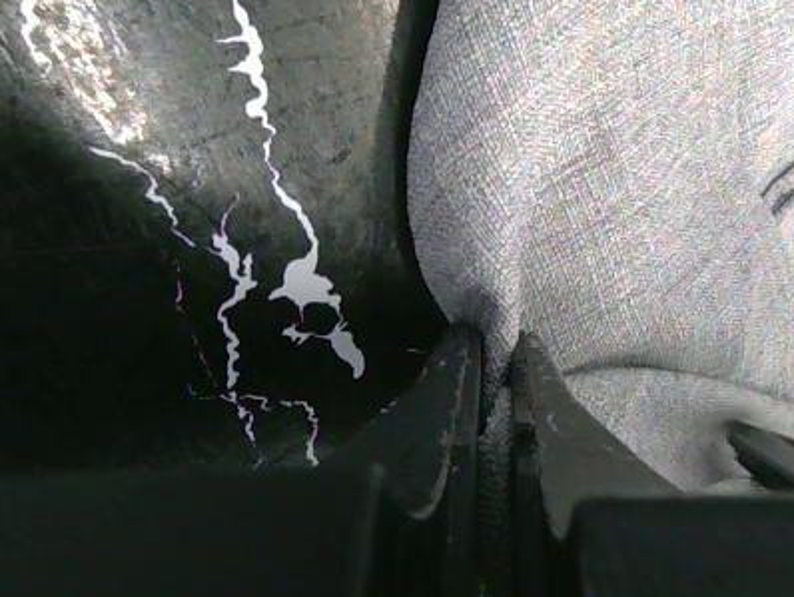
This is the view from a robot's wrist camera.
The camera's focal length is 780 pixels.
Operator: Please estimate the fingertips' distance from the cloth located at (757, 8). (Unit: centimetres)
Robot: 10.1 centimeters
